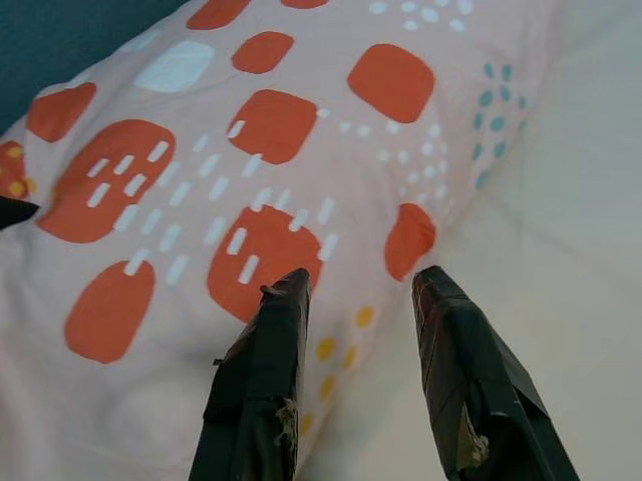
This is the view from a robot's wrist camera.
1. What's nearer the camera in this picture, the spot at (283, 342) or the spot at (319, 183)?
The spot at (283, 342).
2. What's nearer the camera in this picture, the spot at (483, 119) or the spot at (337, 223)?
The spot at (337, 223).
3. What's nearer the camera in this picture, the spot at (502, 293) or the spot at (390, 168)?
The spot at (390, 168).
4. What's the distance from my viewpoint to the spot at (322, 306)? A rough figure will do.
23 cm.
